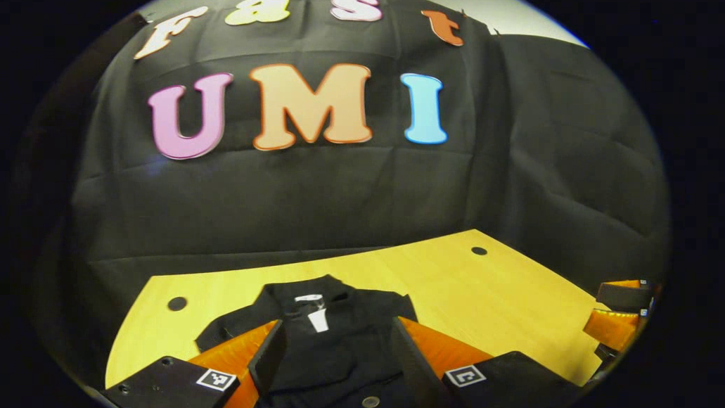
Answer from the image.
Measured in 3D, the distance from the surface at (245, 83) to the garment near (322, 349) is 72.0cm.
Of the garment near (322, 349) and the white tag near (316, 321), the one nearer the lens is the garment.
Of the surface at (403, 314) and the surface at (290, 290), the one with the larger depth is the surface at (290, 290).
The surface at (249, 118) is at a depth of 51.1cm.
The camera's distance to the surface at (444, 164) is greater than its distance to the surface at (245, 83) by 22.9cm.
